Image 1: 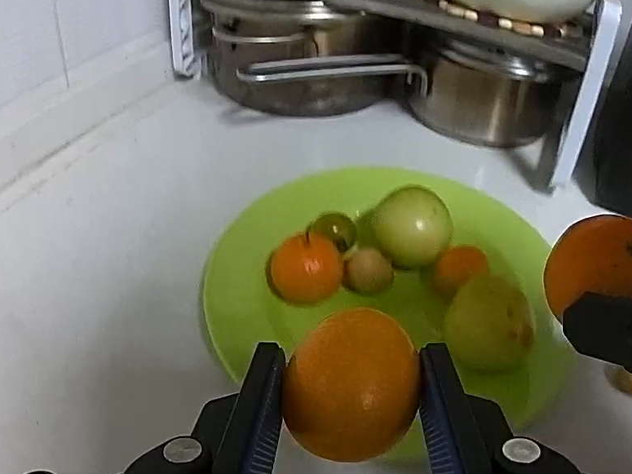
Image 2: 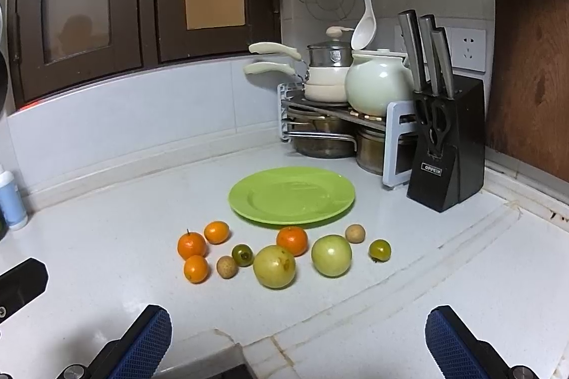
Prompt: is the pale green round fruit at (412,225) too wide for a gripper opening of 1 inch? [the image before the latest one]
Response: Yes

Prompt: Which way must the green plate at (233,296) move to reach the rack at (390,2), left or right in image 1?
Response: right

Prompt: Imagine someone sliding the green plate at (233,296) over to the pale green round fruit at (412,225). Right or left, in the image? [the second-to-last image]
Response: right

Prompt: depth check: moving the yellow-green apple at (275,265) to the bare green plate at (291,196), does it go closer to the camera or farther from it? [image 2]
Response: farther

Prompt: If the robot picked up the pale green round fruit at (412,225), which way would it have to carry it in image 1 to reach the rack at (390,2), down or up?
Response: up

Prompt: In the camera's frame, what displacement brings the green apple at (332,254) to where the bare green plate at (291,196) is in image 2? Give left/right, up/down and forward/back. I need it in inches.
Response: 2.0 to the left, 3.1 up, 8.1 forward

